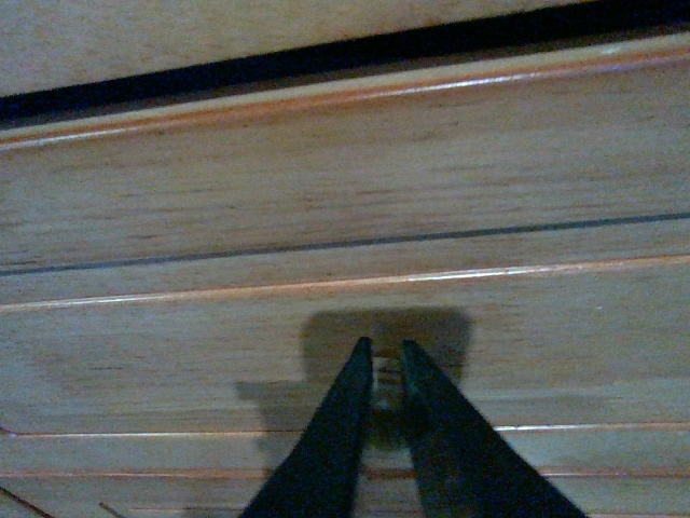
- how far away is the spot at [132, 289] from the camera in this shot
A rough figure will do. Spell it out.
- Ten centimetres
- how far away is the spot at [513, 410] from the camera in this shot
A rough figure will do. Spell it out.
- Twelve centimetres
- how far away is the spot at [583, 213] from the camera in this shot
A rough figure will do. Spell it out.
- Eight centimetres
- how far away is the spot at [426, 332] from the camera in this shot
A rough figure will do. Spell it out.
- Ten centimetres
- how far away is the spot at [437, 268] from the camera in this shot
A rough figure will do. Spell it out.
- Nine centimetres
